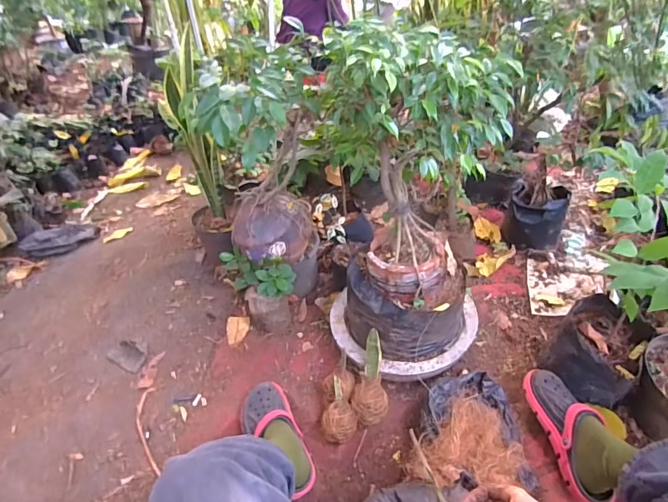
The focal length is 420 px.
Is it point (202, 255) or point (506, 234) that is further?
point (202, 255)

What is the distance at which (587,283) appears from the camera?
1.15 meters

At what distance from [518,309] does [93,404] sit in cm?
108.9

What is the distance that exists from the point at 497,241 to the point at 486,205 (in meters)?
0.21

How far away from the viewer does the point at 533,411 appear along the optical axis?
33.23 inches

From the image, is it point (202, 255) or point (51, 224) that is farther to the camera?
point (51, 224)

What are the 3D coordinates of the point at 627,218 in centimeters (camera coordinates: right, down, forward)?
(50.8, -5.7, 67.5)

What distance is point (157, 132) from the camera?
219.8 cm

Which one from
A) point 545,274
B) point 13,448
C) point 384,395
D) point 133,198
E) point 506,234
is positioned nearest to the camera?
point 384,395

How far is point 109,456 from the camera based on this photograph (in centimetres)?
99.2

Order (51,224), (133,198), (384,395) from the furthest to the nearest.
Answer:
(133,198), (51,224), (384,395)

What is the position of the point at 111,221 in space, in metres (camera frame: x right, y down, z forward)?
(-0.852, -0.117, 1.744)

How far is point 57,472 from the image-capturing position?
970 mm

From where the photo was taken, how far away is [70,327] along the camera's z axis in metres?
1.30

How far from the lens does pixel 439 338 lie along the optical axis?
0.95m

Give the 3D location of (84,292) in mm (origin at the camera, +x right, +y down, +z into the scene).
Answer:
(-759, 126, 1407)

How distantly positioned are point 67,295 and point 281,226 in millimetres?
773

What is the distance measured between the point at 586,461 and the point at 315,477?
0.51m

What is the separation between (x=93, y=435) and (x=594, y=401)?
109.3 centimetres

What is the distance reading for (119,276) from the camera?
1.46 m

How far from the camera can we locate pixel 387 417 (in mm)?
940

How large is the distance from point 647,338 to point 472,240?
537mm

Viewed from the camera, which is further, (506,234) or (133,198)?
(133,198)
